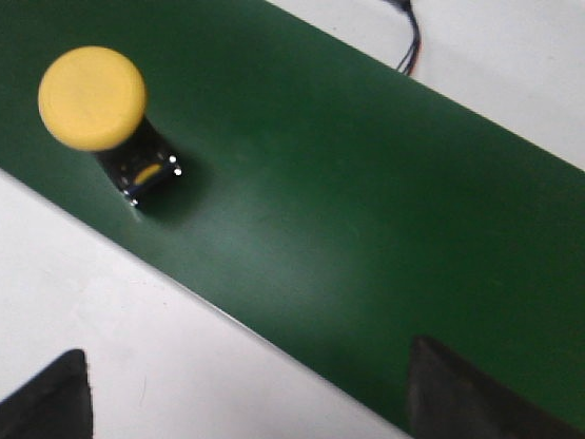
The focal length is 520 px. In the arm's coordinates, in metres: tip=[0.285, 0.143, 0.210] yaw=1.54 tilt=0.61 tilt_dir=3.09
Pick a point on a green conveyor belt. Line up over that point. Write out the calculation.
Green conveyor belt: at (349, 211)
Where the gripper would land: (253, 378)
Offset right in the image: about 0.048 m
Offset up in the image: about 0.077 m
Image right, in the arm's axes = (cos(yaw), sin(yaw)) = (cos(1.54), sin(1.54)) = (0.031, 1.000)
Image up, in the arm's axes = (-sin(yaw), cos(yaw)) = (-1.000, 0.031)
Move = offset right * image right + offset up * image up = 0.048 * (0.031, 1.000) + 0.077 * (-1.000, 0.031) = (-0.076, 0.050) m
Goal = tip + move = (0.285, 0.143) + (-0.076, 0.050) = (0.209, 0.193) m
Distance to move = sqrt((-0.076)^2 + 0.050^2) = 0.091 m
Lined up before moving (within 0.02 m)? 0.091 >= 0.02, so no
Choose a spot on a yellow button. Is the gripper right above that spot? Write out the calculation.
Yellow button: at (92, 99)
Where the gripper would land: (253, 378)
Offset right in the image: about -0.052 m
Offset up in the image: about 0.091 m
Image right, in the arm's axes = (cos(yaw), sin(yaw)) = (cos(1.54), sin(1.54)) = (0.031, 1.000)
Image up, in the arm's axes = (-sin(yaw), cos(yaw)) = (-1.000, 0.031)
Move = offset right * image right + offset up * image up = -0.052 * (0.031, 1.000) + 0.091 * (-1.000, 0.031) = (-0.093, -0.049) m
Goal = tip + move = (0.285, 0.143) + (-0.093, -0.049) = (0.192, 0.094) m
Distance to move = sqrt((-0.093)^2 + (-0.049)^2) = 0.105 m
Lined up (within 0.02 m)? 0.105 >= 0.02, so no
